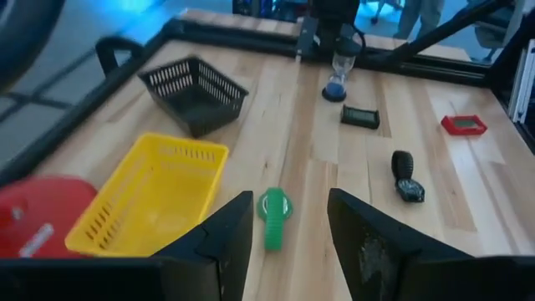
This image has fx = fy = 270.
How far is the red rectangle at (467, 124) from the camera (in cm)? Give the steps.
Actual size ≈ 6.9 cm
Endpoints: (443, 126), (485, 124)
Size in pixels = √((485 - 443)² + (126 - 124)²) = 42 px
Distance = focal length · actual size / size in pixels = 270 · 6.9 / 42 = 44.4 cm
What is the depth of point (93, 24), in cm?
254.5
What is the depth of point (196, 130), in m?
0.394
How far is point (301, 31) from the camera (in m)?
0.630
